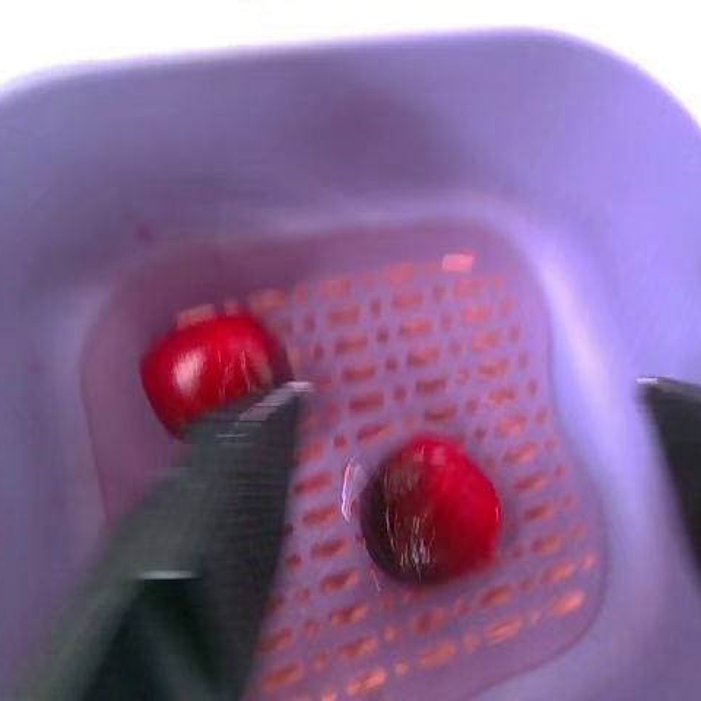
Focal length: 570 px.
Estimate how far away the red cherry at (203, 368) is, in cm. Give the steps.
Actual span ≈ 2.9 cm
Edges: (149, 396), (270, 335)
Span in the image = √((270 − 149)² + (396 − 335)²) = 136 px
Distance = focal length × actual span ÷ span in the image = 570 × 2.9 ÷ 136 = 12.2 cm
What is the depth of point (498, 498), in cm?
14.7
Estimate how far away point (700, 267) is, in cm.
12.0
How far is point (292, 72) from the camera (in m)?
0.10
